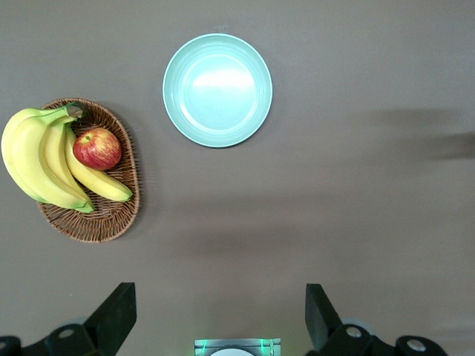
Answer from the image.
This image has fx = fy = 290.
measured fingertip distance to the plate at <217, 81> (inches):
17.4
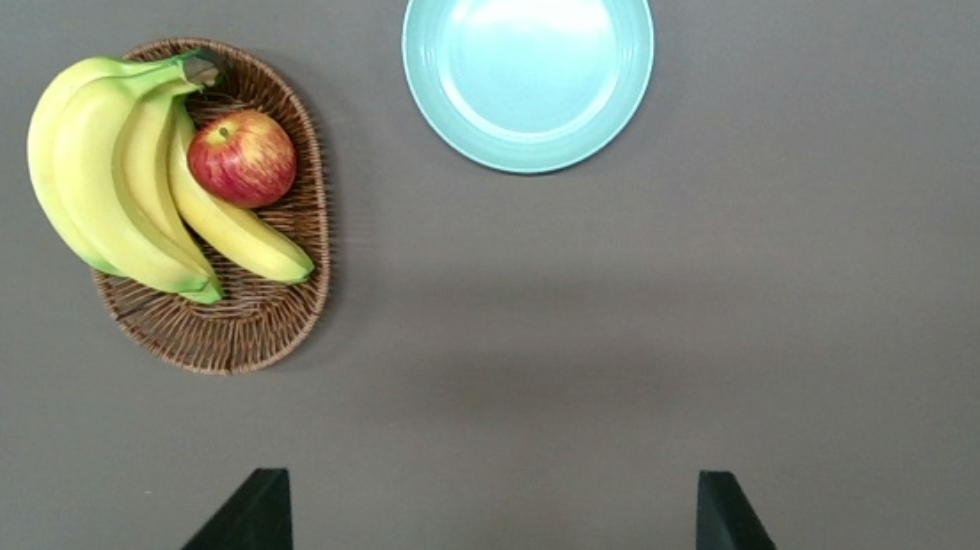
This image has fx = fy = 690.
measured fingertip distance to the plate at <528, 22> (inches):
17.7
